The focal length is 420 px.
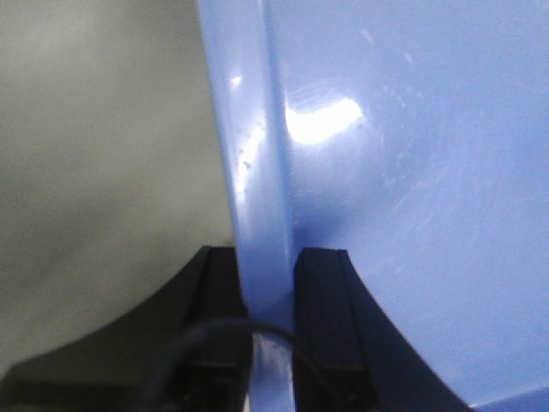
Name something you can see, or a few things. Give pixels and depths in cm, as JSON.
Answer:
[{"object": "blue tray", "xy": [412, 172], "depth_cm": 14.1}]

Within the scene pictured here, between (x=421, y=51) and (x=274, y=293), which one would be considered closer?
(x=274, y=293)

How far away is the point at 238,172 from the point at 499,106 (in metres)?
0.098

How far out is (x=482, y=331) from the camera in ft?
0.545

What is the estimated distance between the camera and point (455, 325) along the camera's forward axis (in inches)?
6.41

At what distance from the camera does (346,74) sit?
0.127 metres

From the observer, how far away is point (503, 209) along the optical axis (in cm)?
14.9

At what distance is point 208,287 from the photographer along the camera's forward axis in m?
0.092

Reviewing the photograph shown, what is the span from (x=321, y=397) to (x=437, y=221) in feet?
0.303

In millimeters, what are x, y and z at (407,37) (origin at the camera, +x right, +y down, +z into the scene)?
(42, -44, 127)

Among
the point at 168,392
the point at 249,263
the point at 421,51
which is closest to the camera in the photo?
the point at 168,392

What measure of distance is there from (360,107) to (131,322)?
3.56 inches

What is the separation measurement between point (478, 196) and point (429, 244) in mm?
23

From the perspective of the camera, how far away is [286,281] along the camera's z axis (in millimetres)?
94

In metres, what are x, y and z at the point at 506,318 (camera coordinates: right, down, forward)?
(0.092, 0.051, 0.165)

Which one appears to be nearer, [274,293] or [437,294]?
[274,293]

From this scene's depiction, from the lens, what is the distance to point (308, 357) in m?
0.071

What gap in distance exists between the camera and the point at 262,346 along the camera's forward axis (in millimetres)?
105
